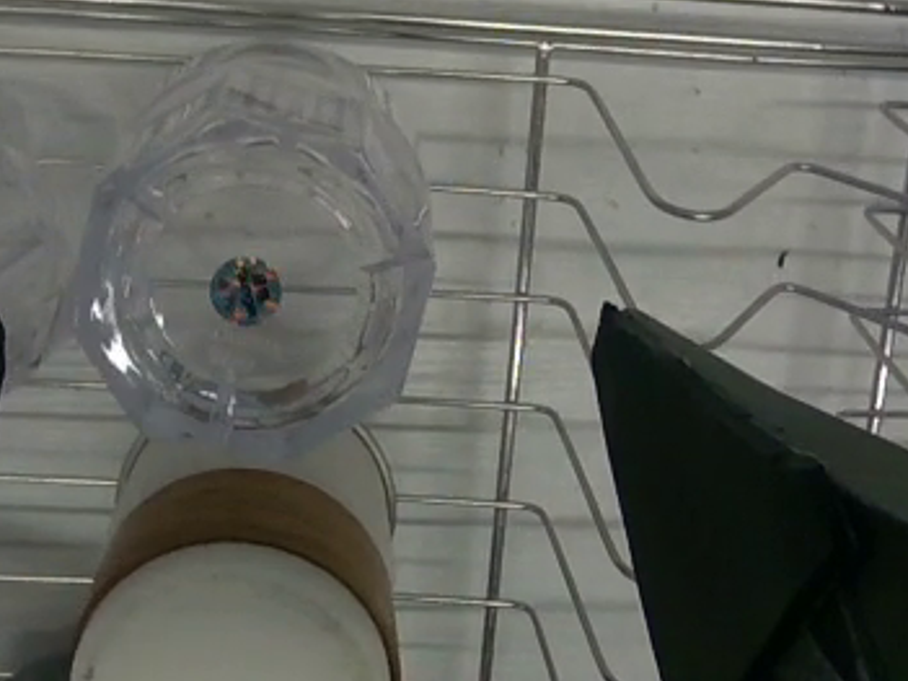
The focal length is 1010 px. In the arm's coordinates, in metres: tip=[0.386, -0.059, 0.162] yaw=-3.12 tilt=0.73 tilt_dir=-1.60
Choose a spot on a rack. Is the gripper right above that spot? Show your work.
Rack: at (854, 174)
Spot straight below the gripper: (287, 310)
Offset right in the picture ~ 0.173 m
Offset up in the picture ~ 0.014 m
Picture right, in the arm's axes = (cos(yaw), sin(yaw)) = (cos(-3.12), sin(-3.12)) = (-1.000, -0.022)
Picture up, in the arm's axes = (-sin(yaw), cos(yaw)) = (0.022, -1.000)
Move = offset right * picture right + offset up * picture up = 0.173 * (-1.000, -0.022) + 0.014 * (0.022, -1.000) = (-0.173, -0.018) m
New position = tip + move = (0.386, -0.059) + (-0.173, -0.018) = (0.213, -0.077) m
Distance to move = sqrt((-0.173)**2 + (-0.018)**2) = 0.174 m
Lined up (within 0.02 m)? 0.174 >= 0.02, so no
